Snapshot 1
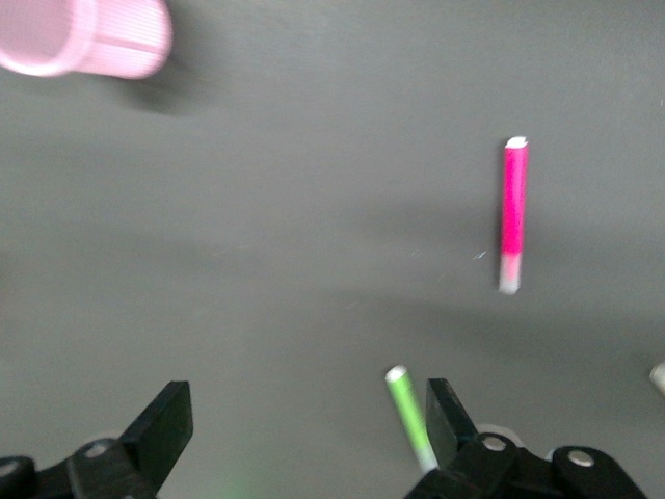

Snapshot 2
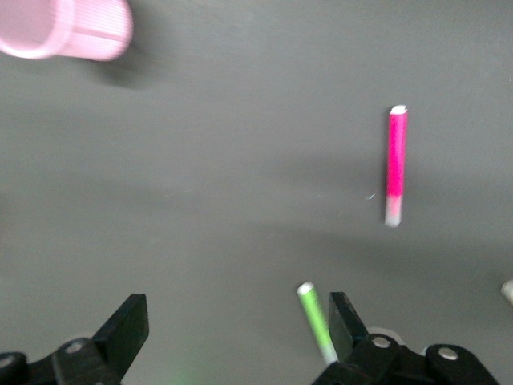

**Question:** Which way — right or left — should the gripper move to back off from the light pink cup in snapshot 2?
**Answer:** right

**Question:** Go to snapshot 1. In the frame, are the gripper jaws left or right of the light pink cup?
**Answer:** right

